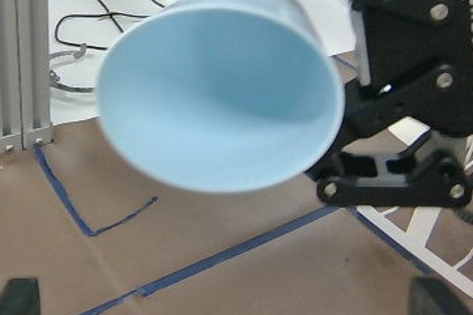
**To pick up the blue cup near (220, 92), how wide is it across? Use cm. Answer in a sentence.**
That'd be about 8.1 centimeters.

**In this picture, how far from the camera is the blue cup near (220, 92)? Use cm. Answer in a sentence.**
I'd estimate 23.5 centimeters.

